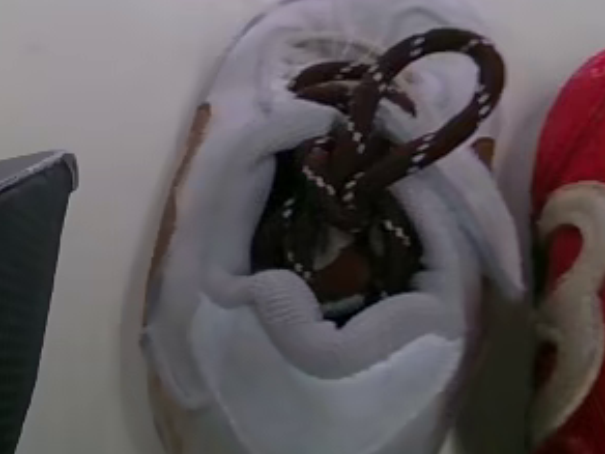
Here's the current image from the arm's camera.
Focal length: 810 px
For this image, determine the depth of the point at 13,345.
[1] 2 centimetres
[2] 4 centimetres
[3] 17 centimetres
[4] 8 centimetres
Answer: 4
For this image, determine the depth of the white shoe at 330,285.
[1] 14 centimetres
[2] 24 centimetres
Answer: 1
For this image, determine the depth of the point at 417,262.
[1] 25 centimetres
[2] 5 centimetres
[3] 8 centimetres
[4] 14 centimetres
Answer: 4
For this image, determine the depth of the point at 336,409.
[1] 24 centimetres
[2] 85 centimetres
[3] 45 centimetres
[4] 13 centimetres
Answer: 4
